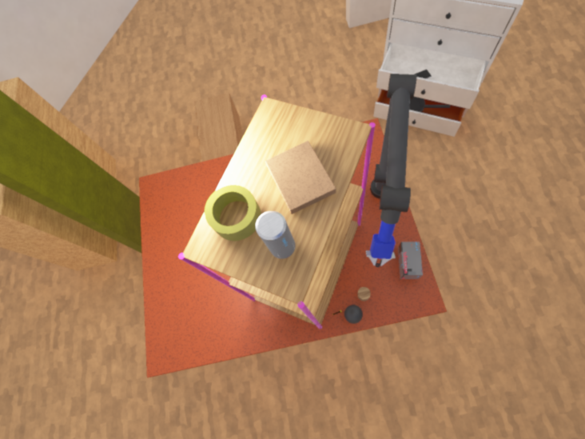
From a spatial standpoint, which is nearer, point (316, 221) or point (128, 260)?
point (316, 221)

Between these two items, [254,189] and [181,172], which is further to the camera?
[181,172]

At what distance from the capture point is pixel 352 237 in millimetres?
1363

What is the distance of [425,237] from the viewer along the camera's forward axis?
7.209 feet

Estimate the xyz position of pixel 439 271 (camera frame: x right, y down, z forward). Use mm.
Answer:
(904, 319, 2112)

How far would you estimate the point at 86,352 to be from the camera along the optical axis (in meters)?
2.225

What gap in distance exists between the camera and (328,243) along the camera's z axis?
1034 mm

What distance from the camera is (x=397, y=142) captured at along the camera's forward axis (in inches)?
38.11

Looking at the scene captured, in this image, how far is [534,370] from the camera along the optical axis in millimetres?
1861

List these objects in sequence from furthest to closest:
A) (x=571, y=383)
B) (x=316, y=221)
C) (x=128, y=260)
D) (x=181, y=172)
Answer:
(x=128, y=260), (x=571, y=383), (x=181, y=172), (x=316, y=221)

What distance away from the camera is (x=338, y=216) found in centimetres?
106.1

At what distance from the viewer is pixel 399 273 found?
129.9 cm

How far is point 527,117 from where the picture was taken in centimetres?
240.0

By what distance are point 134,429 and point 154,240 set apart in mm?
1302

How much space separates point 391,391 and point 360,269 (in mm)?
1007

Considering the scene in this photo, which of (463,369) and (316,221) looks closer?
(316,221)

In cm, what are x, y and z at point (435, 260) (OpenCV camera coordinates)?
(89.0, 25.3, 213.9)

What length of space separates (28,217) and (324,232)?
5.708ft

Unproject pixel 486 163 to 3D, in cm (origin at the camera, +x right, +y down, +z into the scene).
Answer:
(130.2, -37.5, 232.2)

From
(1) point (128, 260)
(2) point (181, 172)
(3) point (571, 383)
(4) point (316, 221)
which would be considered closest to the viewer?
(4) point (316, 221)

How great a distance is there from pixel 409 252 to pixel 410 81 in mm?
584

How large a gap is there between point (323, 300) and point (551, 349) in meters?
1.493

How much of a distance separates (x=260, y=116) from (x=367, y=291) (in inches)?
29.56
